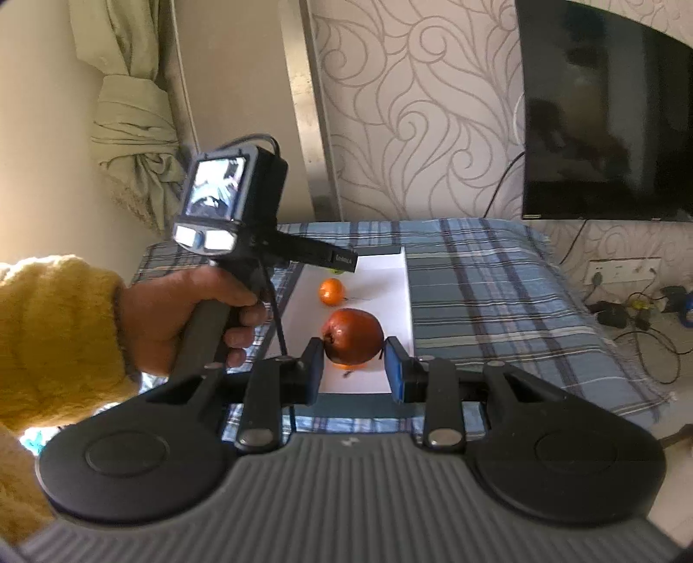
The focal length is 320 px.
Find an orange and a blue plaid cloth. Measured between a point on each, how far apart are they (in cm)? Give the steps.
Orange: pixel (330, 292), depth ~ 45.5 cm
Blue plaid cloth: pixel (489, 292), depth ~ 45.1 cm
Gap across the image ~ 23.6 cm
Depth gap = 45.5 - 45.1 = 0.4 cm
Total distance = sqrt(gap across the image**2 + depth gap**2) = sqrt(23.6**2 + 0.4**2) = 23.6 cm
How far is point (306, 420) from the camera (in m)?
0.303
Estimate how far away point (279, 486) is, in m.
0.043
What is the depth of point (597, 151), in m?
0.549
